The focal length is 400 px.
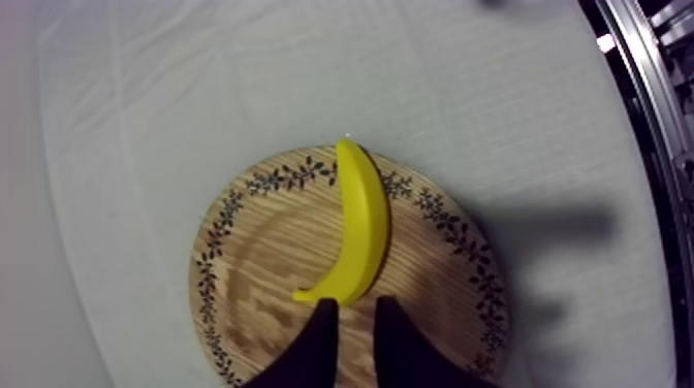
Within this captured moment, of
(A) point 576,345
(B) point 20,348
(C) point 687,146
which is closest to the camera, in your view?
(C) point 687,146

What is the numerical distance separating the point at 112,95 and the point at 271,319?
347 millimetres

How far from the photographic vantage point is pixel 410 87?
0.317m

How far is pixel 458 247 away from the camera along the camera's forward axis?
0.305 meters

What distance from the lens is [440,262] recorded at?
0.314 metres

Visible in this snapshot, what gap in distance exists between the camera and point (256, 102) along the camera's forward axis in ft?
1.209

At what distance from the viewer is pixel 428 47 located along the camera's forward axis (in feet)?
1.007

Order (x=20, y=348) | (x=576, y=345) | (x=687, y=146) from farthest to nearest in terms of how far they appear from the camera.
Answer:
1. (x=20, y=348)
2. (x=576, y=345)
3. (x=687, y=146)

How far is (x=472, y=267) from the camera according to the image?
30.1cm

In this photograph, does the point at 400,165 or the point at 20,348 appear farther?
the point at 20,348

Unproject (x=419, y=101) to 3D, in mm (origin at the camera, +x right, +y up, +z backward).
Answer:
(59, 78, -315)

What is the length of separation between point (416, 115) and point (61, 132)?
51.6 cm

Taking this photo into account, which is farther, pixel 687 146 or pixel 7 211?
pixel 7 211

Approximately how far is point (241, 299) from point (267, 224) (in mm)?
90

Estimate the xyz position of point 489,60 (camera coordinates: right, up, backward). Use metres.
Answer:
(0.114, 0.110, -0.291)

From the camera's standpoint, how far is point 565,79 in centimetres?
27.1

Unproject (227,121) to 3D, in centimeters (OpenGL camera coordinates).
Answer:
(-11.9, 7.7, -38.3)

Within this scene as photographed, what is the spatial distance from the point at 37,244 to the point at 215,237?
0.349m

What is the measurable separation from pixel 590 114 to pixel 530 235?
11.0cm

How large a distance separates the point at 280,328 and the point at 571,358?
27.9 centimetres

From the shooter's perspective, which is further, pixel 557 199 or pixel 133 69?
pixel 133 69

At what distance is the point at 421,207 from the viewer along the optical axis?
31.3 cm

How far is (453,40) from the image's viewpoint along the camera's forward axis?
0.980 feet
